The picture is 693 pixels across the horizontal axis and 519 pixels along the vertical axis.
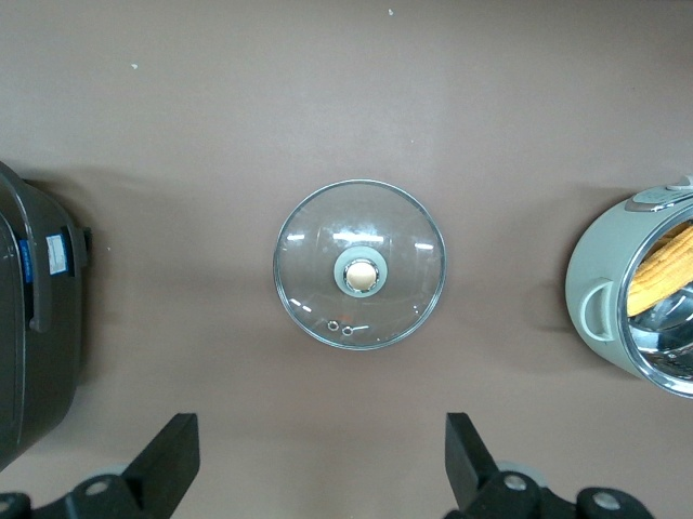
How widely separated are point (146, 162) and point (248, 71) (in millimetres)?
181

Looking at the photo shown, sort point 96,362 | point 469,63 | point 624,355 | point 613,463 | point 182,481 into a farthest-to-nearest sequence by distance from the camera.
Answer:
1. point 613,463
2. point 96,362
3. point 469,63
4. point 624,355
5. point 182,481

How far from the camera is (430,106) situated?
0.551 metres

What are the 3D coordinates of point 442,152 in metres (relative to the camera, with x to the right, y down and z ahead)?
(0.124, -0.149, 0.562)

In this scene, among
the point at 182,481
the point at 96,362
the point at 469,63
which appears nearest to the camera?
the point at 182,481

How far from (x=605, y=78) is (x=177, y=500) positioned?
0.657m

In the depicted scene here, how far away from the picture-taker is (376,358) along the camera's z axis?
606 mm

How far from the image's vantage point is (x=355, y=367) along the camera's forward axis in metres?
0.608

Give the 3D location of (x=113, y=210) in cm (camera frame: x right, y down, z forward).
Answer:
(-32.1, -7.3, 56.5)

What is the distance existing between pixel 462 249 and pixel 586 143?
217mm

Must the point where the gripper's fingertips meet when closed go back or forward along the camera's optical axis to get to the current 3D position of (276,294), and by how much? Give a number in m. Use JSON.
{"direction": "forward", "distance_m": 0.425}

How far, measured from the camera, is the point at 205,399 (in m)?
0.611

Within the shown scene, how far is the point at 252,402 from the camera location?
24.14 inches

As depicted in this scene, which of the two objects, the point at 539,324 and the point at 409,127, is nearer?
the point at 409,127

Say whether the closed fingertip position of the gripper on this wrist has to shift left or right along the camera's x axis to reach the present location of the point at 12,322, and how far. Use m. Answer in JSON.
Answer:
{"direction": "left", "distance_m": 0.342}

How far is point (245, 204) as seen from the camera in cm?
56.7

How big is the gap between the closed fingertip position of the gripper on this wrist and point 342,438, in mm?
501

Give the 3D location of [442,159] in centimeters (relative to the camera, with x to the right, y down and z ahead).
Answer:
(12.4, -14.1, 56.3)

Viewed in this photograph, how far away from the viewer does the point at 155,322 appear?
0.591 metres

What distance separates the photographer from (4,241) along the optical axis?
42.4 cm

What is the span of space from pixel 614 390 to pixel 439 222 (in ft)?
1.215

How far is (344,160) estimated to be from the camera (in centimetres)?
56.1

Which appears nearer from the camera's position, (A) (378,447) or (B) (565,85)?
(B) (565,85)

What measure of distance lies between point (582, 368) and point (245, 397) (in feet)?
1.630

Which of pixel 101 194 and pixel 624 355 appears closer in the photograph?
pixel 624 355

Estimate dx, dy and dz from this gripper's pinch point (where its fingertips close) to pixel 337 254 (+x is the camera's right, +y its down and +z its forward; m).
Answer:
(-0.007, -0.076, 0.417)

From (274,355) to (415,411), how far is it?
223 mm
